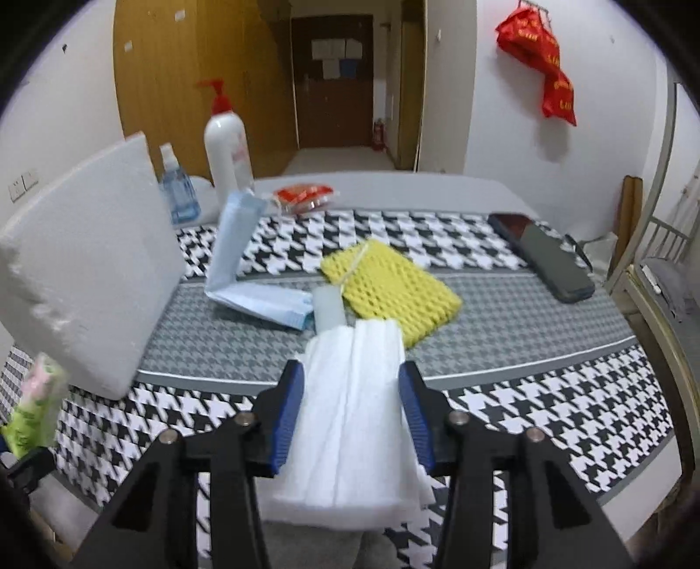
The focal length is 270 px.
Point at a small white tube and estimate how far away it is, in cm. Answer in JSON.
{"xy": [329, 309], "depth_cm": 19.7}
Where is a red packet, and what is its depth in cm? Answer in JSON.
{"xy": [304, 195], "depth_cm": 32.3}
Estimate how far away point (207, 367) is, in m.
0.176
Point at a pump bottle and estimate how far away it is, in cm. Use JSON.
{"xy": [226, 140], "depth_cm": 25.1}
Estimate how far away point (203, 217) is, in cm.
35.0
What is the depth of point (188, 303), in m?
0.223
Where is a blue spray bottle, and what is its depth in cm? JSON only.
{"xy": [175, 188], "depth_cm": 31.0}
